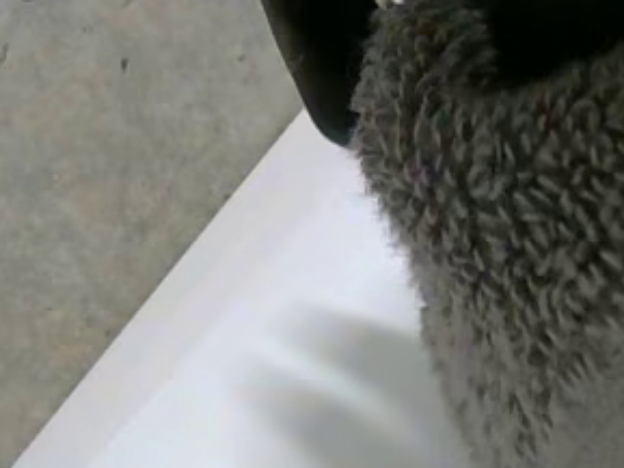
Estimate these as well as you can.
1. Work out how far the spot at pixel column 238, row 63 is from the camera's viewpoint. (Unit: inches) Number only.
21.1
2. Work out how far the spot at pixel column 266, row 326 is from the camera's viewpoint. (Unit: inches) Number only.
13.3
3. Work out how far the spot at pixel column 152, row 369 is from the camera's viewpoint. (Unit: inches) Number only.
15.8
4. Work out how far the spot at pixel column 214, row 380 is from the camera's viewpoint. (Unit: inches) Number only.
13.1
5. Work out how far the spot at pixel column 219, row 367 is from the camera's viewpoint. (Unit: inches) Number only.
13.3
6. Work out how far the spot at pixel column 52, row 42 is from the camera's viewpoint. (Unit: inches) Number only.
19.5
